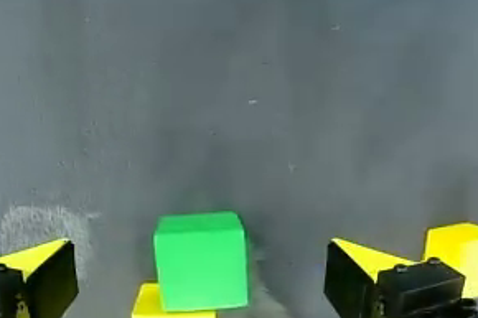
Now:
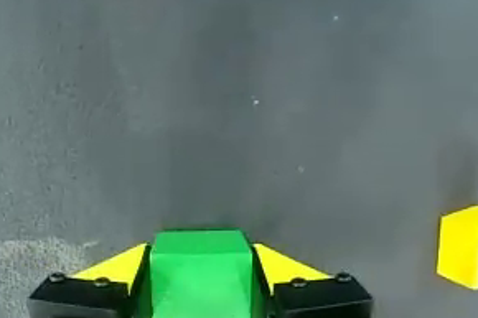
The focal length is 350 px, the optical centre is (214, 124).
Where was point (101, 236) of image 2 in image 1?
[104, 209]
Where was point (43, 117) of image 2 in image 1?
[63, 100]
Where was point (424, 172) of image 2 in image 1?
[414, 183]
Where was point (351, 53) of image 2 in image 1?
[350, 63]
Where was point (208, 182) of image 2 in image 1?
[204, 170]
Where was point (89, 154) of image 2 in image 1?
[100, 136]
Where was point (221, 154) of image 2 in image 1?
[218, 146]
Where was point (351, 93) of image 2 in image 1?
[347, 100]
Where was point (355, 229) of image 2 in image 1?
[339, 231]
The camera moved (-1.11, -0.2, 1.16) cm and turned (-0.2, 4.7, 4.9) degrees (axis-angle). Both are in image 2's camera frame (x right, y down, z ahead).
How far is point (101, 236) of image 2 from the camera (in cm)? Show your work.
Match in image 1: (104, 209)
Lens distortion: too large to triangulate
Depth by eye ≈ 11.7 cm
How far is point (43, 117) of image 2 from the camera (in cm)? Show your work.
Match in image 1: (63, 100)
Lens distortion: too large to triangulate
Depth by eye ≈ 11.7 cm
